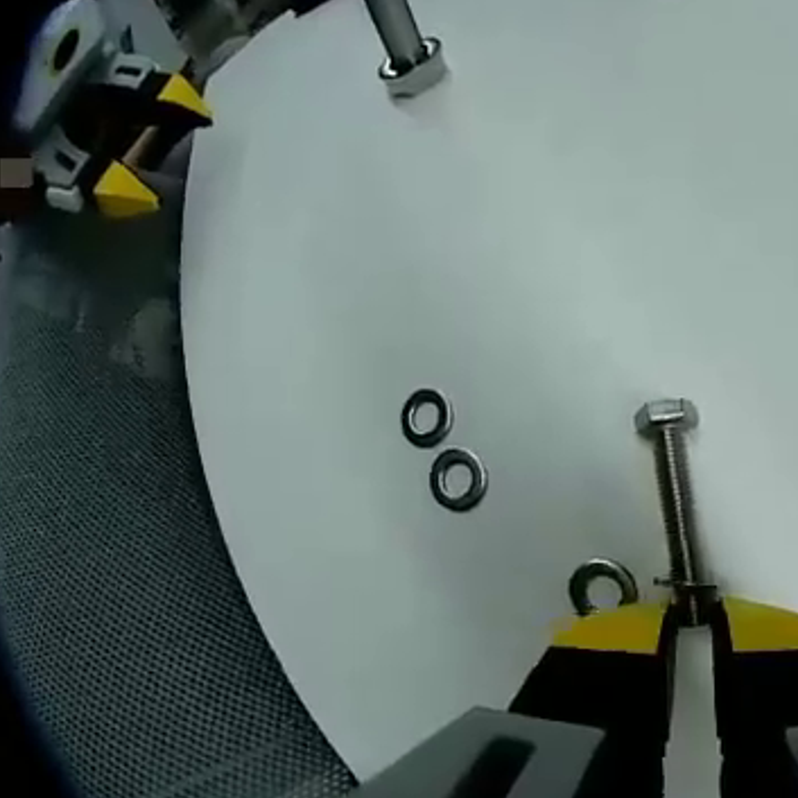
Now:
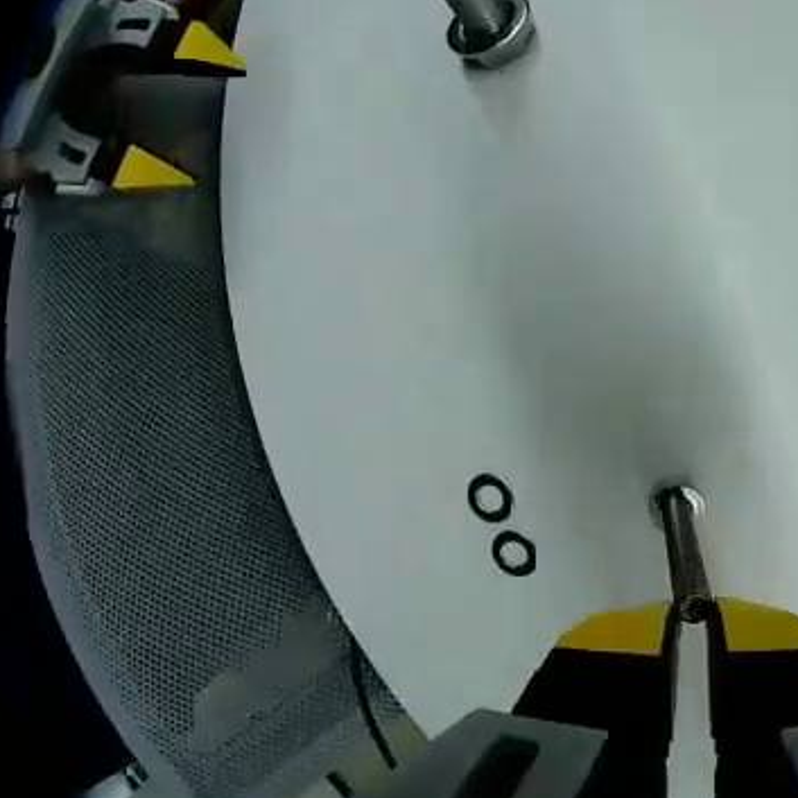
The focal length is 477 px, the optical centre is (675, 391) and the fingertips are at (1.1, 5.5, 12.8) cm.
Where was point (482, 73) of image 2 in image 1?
[406, 100]
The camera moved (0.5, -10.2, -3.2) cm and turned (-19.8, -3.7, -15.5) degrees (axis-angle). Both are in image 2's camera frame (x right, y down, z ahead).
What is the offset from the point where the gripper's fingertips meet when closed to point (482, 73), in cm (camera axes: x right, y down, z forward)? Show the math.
Same point in image 1: (406, 100)
Lens distortion: too large to triangulate
Depth ≈ 15.8 cm
Right of the camera ≈ -8.3 cm
Down from the camera ≈ -13.6 cm
Offset = (right, down, depth) - fingertips = (-8.3, -13.6, 15.8) - (1.1, 5.5, 12.8) = (-9.4, -19.1, 3.0) cm
Between the fingers? no
